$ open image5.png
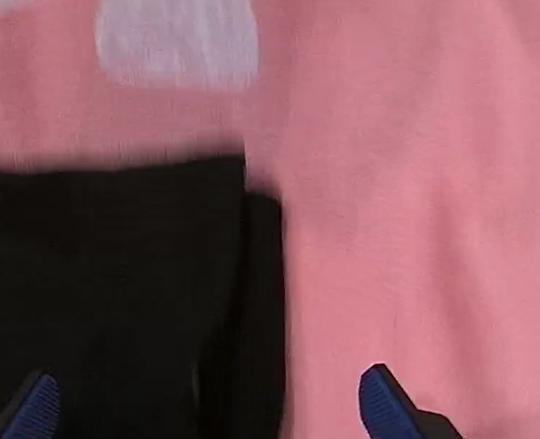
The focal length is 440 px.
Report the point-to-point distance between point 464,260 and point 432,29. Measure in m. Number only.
0.144
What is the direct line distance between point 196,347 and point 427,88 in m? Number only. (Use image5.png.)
0.188
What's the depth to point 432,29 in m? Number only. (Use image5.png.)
0.242
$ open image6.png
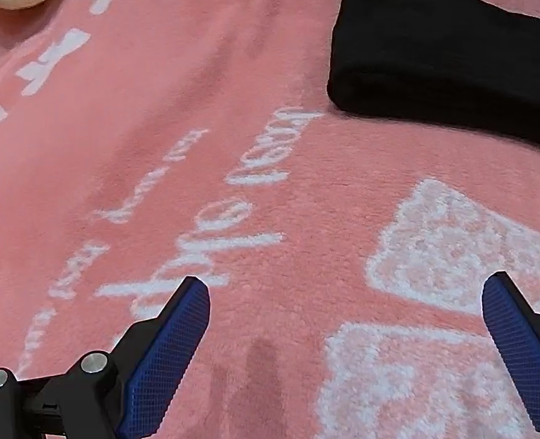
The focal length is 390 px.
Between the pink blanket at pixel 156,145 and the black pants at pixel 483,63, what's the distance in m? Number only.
0.249
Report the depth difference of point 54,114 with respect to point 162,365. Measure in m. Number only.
0.234
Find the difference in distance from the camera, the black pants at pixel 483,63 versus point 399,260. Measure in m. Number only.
0.080
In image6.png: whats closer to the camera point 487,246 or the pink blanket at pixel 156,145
point 487,246
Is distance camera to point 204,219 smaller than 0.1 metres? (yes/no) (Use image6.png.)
No.
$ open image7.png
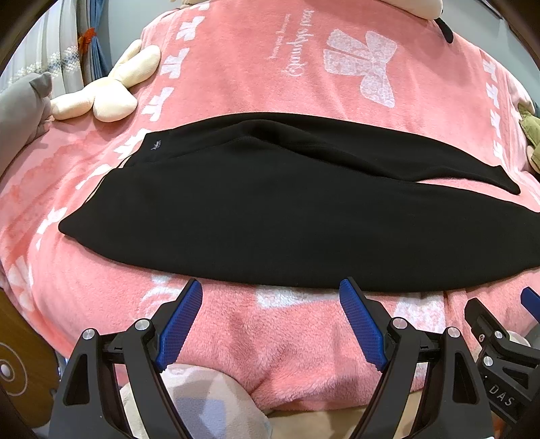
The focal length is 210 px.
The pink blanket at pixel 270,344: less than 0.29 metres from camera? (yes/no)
Yes.
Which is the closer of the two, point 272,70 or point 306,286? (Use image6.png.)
point 306,286
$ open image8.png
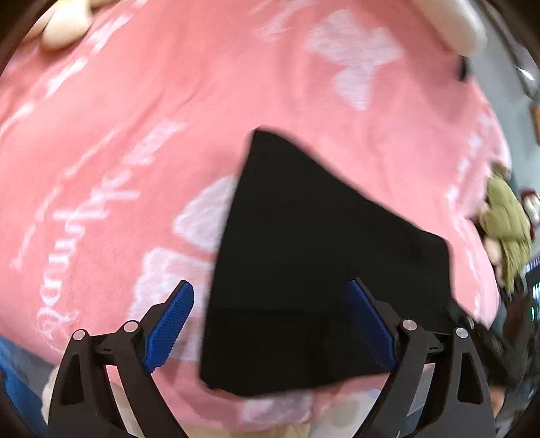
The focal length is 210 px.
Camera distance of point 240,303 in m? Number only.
0.144
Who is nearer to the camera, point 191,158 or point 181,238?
point 181,238
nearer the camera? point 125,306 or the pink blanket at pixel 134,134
point 125,306
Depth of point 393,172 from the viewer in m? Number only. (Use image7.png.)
0.276
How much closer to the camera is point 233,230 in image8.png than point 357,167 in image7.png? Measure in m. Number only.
0.091
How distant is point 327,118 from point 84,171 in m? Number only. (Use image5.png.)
0.136
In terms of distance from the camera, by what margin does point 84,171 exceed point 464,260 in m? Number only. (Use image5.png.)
0.033
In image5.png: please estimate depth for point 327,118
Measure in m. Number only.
0.241
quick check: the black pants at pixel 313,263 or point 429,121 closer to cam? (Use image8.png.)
black pants at pixel 313,263
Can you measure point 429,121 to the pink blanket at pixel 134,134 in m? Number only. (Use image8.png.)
0.716
